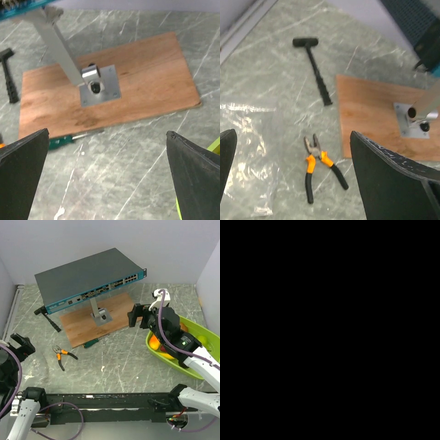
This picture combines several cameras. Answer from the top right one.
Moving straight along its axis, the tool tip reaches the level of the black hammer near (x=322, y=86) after 29 centimeters.
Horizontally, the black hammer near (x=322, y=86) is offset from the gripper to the right.
